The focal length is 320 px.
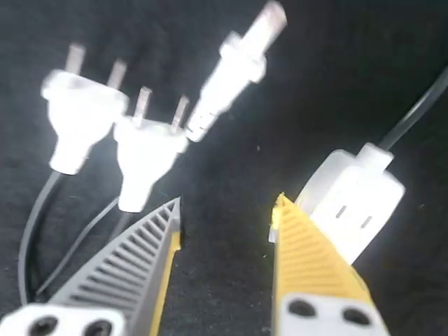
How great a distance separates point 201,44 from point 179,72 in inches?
0.49

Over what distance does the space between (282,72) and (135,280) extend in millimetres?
85

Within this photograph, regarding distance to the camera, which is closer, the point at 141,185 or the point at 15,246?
the point at 141,185

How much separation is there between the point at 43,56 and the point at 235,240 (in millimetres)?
106

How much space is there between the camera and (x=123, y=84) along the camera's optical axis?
0.116 meters

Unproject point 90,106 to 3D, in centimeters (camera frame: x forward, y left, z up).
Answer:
(10.5, 4.1, 1.9)

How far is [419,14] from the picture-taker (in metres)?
0.110

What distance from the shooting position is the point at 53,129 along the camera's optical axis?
0.399 ft

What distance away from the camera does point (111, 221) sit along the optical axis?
14.0cm

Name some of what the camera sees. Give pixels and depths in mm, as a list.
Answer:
- white plastic outlet socket (353, 199): 130 mm

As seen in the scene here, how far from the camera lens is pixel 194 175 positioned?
0.132m

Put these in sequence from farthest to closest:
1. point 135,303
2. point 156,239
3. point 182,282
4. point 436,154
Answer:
point 182,282 > point 436,154 > point 156,239 > point 135,303

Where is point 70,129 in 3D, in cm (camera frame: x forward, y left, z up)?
(11.0, 5.0, 1.2)

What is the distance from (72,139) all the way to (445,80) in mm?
139

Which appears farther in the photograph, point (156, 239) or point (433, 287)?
point (433, 287)

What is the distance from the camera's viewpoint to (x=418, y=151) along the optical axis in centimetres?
13.0

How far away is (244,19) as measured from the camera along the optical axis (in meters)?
0.108

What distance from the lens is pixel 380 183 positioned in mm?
129
